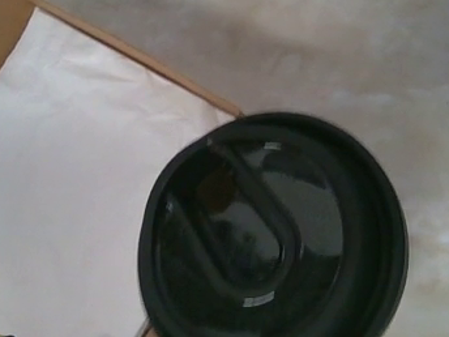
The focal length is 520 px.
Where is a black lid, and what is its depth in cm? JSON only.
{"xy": [274, 234], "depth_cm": 14.7}
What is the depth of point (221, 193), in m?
0.16
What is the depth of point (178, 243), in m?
0.16
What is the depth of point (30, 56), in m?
0.34
